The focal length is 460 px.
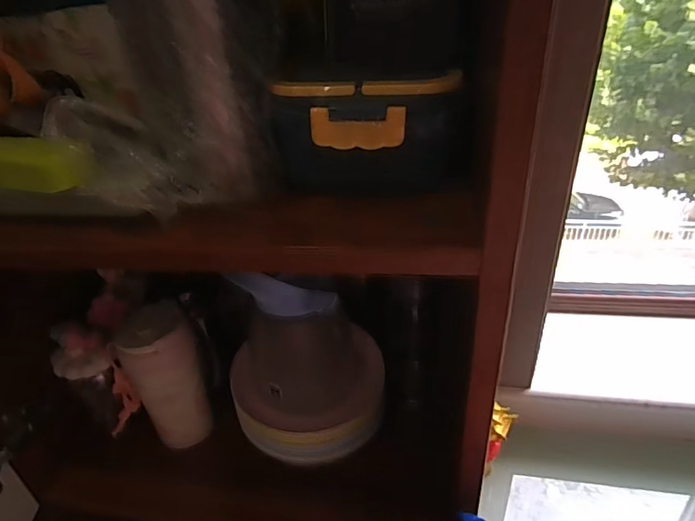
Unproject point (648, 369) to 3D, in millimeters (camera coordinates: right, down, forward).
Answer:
(757, 277, 1249)

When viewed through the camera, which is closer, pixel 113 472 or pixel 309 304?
pixel 309 304

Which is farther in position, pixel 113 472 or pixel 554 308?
pixel 554 308

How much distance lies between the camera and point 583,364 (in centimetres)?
135.6

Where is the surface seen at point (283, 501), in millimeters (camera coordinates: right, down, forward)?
(-92, 340, 640)

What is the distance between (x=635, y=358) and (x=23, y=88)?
1410mm

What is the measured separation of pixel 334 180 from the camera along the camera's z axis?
314 mm

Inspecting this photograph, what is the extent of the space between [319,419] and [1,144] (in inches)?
15.28

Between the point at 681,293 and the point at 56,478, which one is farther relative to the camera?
the point at 681,293

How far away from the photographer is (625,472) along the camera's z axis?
1.689 m

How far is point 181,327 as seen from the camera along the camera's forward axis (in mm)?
491

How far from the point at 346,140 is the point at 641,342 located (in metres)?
1.221

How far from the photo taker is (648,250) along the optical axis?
51.49 inches

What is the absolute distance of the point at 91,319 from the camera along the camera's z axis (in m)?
0.539

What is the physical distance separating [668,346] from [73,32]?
1358 mm

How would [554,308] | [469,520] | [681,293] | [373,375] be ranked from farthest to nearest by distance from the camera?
[554,308]
[681,293]
[373,375]
[469,520]

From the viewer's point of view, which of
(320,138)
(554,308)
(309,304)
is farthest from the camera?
(554,308)

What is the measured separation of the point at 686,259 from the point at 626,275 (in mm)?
158

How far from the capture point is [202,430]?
0.551 metres

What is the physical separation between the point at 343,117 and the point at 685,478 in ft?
5.843

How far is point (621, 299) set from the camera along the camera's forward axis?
1166 mm

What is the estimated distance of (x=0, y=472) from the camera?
0.460 m

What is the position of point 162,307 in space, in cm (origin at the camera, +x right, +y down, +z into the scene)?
(-21.5, 5.4, 51.3)
